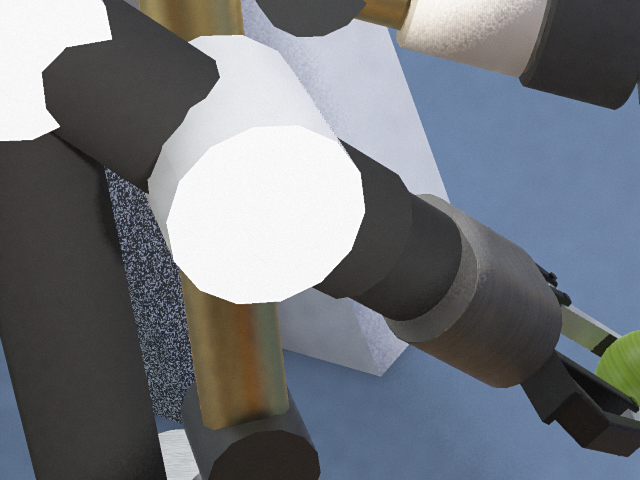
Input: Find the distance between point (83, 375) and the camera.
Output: 0.763 metres
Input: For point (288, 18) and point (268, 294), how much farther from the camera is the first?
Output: 0.385 metres
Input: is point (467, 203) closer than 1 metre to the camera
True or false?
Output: false
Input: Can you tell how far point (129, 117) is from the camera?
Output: 0.677 metres
